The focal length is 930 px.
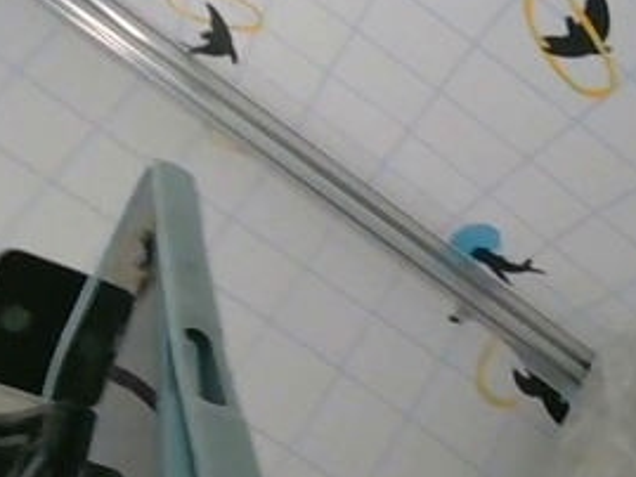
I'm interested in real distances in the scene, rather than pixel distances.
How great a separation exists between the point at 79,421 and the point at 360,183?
74.2cm

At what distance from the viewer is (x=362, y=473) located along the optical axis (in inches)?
33.75

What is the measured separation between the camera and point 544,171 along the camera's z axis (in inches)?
30.38

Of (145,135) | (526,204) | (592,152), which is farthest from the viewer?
(145,135)

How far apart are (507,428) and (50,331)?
2.319ft

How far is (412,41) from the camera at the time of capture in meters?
0.742

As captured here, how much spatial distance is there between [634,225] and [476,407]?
26.0 centimetres

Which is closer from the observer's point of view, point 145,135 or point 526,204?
point 526,204

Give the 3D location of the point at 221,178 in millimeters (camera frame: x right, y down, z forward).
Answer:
(-93, -58, 920)

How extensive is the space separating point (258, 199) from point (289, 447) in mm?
245

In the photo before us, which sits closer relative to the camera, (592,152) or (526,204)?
(592,152)

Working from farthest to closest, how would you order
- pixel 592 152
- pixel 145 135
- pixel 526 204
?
pixel 145 135 > pixel 526 204 > pixel 592 152

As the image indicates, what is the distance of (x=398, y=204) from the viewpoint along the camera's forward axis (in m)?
0.927

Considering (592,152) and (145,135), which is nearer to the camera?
(592,152)

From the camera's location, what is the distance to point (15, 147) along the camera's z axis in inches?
34.27

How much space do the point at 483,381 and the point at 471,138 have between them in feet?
0.884

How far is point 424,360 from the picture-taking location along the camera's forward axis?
0.916m

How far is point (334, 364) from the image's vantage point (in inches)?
34.92

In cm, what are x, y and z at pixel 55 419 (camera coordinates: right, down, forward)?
(-5.5, 3.8, 19.7)

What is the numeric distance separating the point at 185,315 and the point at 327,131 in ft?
2.440

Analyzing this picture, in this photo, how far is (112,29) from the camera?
914mm

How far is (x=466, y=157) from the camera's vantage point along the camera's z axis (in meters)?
0.815

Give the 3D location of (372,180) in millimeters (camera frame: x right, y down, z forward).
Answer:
(55, -56, 920)
